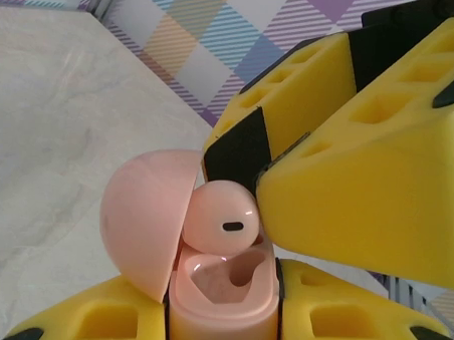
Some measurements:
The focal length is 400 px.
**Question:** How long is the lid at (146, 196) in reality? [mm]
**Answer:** Best guess, 25 mm.

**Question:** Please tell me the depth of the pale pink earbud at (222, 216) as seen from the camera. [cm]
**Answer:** Somewhere near 7.3 cm.

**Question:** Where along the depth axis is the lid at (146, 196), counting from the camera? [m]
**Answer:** Close to 0.069 m.

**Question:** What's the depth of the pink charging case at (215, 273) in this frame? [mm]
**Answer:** I'd say 75 mm.

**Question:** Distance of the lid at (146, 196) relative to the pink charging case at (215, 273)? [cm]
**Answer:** Somewhere around 2.1 cm.

